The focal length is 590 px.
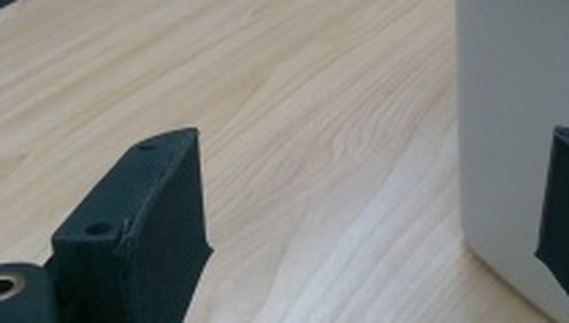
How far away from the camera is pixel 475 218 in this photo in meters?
0.228

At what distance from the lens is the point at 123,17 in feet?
1.425

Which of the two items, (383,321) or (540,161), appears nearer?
(540,161)

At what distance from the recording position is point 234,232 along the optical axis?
0.922 ft

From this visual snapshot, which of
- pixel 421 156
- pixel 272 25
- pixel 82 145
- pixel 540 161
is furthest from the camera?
pixel 272 25

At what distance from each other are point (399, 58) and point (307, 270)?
153 mm

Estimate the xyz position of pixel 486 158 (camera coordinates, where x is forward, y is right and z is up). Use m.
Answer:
(0.199, 0.070, 0.001)

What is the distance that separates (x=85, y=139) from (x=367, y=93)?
164 millimetres

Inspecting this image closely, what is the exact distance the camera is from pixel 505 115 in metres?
0.177

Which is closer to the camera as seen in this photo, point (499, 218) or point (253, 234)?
point (499, 218)

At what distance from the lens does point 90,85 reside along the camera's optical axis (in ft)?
1.255

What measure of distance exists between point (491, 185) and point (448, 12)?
0.657ft

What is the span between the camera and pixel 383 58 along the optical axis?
350 millimetres

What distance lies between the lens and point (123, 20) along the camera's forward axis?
43.2 centimetres

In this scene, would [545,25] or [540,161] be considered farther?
[540,161]

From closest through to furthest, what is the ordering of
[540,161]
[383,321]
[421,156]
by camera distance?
[540,161] → [383,321] → [421,156]

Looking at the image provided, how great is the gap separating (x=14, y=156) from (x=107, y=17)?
139 millimetres

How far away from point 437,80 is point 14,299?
29.3cm

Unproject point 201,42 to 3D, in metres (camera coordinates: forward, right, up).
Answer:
(0.395, -0.054, 0.079)

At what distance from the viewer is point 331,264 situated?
25.8 cm

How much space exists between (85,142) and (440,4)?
0.238 m

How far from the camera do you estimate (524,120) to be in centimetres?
17.2

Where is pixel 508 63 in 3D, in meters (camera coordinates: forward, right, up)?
(0.163, 0.064, 0.028)
